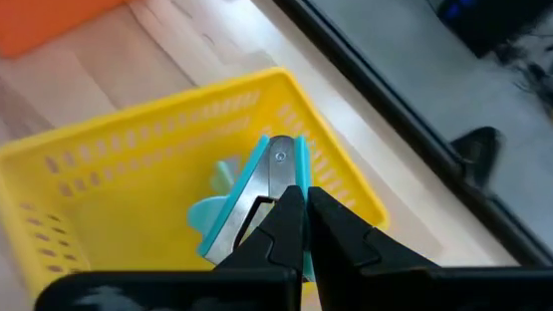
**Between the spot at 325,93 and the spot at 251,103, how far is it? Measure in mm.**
102

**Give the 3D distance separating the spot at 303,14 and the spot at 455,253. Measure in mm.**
247

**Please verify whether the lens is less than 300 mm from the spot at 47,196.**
Yes.

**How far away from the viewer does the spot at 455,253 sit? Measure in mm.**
260

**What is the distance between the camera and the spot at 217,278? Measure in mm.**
35

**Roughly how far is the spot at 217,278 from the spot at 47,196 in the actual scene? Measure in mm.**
160

